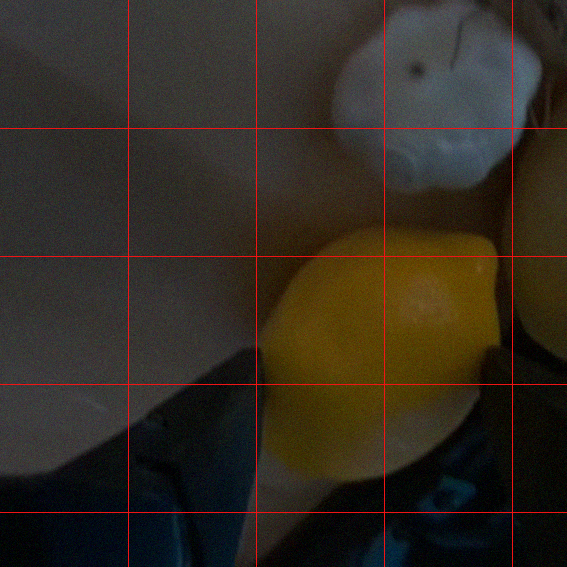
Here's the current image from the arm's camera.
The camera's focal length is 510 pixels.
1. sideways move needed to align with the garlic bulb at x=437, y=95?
right 7 mm
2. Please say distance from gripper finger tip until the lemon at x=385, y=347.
about 8 mm
